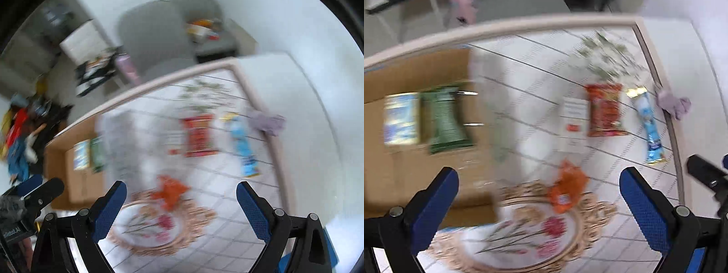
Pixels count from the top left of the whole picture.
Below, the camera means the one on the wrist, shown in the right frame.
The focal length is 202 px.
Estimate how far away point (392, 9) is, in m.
1.141
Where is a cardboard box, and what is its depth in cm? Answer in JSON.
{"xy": [372, 149], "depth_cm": 30.4}
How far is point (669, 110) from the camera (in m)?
0.398
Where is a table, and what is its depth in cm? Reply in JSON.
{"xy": [661, 70], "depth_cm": 44.5}
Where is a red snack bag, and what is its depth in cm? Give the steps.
Pixel: (604, 110)
Edge pixels: (603, 83), (607, 135)
Apparent span = √((607 − 603)² + (135 − 83)²) = 52 px
Real span ≈ 10.3 cm
Distance = focal length × real span ÷ apparent span = 202 × 10.3 ÷ 52 = 40.0 cm
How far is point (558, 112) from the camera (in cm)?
38.3
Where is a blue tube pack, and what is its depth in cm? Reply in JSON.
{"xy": [650, 123], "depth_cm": 38.3}
